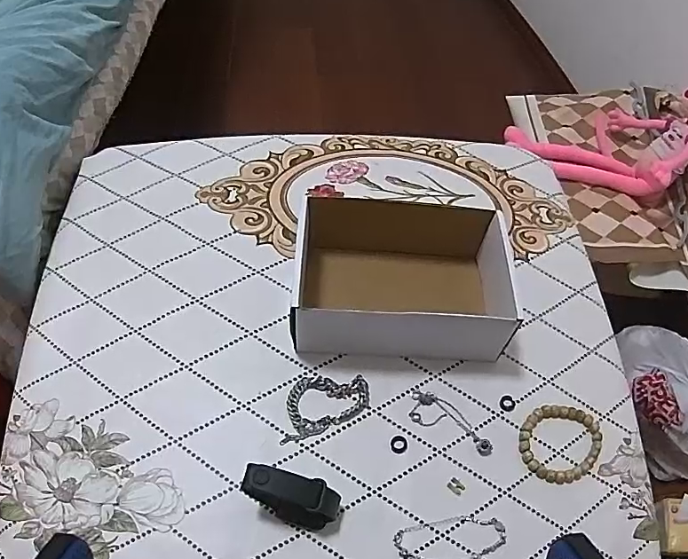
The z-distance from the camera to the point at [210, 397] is 17.0 in.
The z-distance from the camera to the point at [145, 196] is 22.2 in.
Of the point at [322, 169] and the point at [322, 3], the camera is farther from the point at [322, 3].
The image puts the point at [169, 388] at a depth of 17.1 in.
